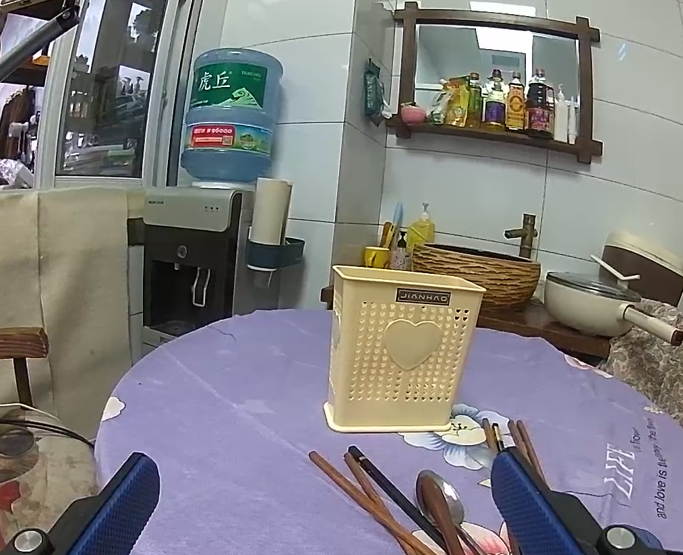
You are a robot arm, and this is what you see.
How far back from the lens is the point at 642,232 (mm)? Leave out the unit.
1196
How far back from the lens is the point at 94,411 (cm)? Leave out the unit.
99.6
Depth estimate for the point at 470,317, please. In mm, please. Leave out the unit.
390
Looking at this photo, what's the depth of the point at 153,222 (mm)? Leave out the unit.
1076
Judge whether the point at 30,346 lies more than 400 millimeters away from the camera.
Yes.
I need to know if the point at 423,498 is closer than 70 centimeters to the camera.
Yes.
